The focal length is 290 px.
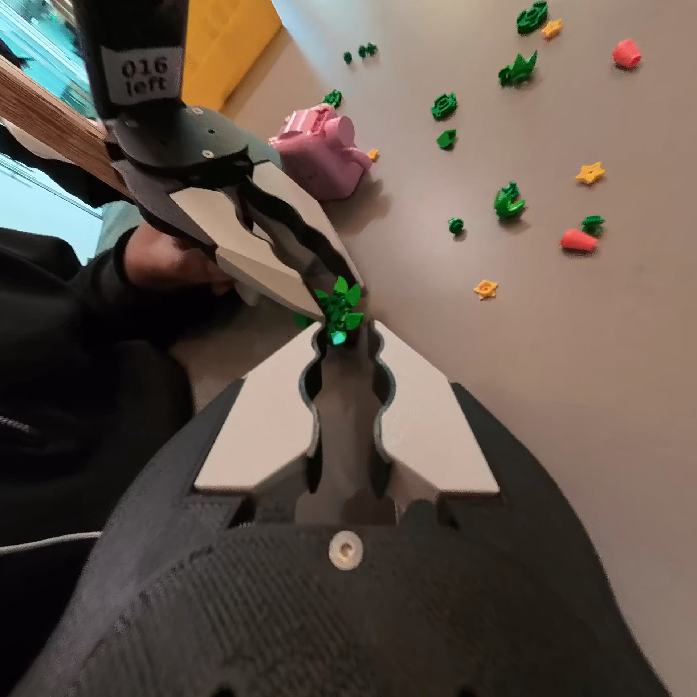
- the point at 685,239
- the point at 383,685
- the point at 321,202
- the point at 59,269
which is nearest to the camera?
the point at 383,685

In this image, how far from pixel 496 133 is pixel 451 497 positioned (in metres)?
0.196

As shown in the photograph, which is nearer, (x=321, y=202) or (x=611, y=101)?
(x=611, y=101)

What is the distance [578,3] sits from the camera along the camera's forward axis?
16.3 cm

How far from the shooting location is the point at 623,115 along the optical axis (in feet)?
0.432

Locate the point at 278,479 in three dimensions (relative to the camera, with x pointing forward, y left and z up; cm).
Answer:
(6.5, 1.6, -2.9)

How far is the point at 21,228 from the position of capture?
3.170m

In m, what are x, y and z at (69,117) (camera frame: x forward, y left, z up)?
(1.333, 1.273, 1.053)

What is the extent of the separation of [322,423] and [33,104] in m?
2.042

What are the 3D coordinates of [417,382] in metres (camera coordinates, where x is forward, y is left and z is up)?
(0.094, -0.022, -0.011)

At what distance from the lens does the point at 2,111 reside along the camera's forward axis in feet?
4.054

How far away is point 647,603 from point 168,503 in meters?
0.134

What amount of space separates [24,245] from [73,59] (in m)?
6.453

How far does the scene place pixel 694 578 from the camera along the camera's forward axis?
8.2cm

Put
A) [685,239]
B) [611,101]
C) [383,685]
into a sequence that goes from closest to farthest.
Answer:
[383,685] → [685,239] → [611,101]

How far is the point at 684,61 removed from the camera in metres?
0.125

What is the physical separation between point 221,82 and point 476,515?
2.023 ft

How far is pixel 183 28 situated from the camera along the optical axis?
0.479ft

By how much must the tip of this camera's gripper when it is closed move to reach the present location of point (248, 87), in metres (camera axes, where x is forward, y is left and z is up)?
(0.272, 0.145, 0.365)

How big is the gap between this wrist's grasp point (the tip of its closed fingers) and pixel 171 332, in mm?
243

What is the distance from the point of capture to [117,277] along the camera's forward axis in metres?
0.232

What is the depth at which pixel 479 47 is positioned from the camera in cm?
19.5

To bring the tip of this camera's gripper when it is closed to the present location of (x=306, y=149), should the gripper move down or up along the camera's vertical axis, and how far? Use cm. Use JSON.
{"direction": "up", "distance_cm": 11.3}

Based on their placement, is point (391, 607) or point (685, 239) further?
point (685, 239)

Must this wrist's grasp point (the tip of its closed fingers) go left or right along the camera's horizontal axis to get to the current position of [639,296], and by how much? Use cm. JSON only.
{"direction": "right", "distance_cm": 10.8}

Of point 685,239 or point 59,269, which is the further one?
point 59,269

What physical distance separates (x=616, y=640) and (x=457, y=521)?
0.082 feet
